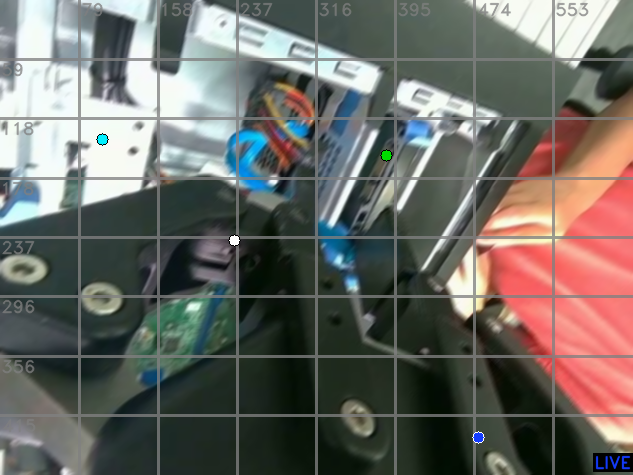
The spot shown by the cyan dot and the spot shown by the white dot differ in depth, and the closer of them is the spot shown by the white dot.
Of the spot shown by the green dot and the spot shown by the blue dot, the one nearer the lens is the spot shown by the blue dot.
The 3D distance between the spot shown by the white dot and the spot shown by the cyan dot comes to 3.1 in.
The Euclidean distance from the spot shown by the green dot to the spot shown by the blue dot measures 7.3 in.
